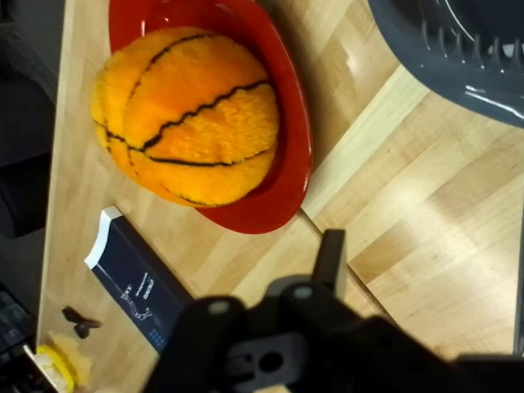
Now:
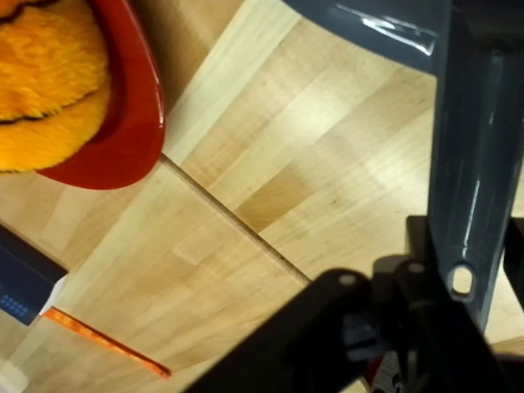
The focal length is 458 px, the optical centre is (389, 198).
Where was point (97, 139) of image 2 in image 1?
[257, 191]
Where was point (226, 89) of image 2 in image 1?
[358, 155]
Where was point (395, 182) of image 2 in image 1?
[490, 239]
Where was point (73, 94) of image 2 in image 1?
[253, 149]
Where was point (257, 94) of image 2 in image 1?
[381, 159]
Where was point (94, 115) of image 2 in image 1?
[262, 168]
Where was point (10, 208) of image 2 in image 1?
[177, 252]
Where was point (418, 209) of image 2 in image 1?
[511, 267]
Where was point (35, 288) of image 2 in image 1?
hidden
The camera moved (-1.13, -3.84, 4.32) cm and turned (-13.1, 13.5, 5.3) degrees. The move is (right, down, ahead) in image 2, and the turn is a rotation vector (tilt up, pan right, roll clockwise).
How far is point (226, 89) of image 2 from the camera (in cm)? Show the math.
Match in image 1: (358, 155)
Lens distortion: small
Without the rotation = (358, 155) rotated by (13.1, -13.5, -5.3) degrees = (231, 49)
Disparity in y = 49 - 89 = -40 px
Pixels from centre = 49 - 198 = -149 px
Depth = (focal length * move down - pixels from centre * move ahead) / disparity = (458 * (-3.84) - (-149) * 4.32) / (-40) = (-1758.72 - (-643.68)) / (-40) = -1115.04 / (-40) = 27.9 cm
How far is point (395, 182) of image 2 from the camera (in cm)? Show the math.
Match in image 1: (490, 239)
Lens distortion: small
Without the rotation = (490, 239) rotated by (13.1, -13.5, -5.3) degrees = (379, 129)
Disparity in y = 129 - 182 = -53 px
Pixels from centre = 129 - 198 = -69 px
Depth = (focal length * move down - pixels from centre * move ahead) / disparity = (458 * (-3.84) - (-69) * 4.32) / (-53) = (-1758.72 - (-298.08)) / (-53) = -1460.64 / (-53) = 27.6 cm
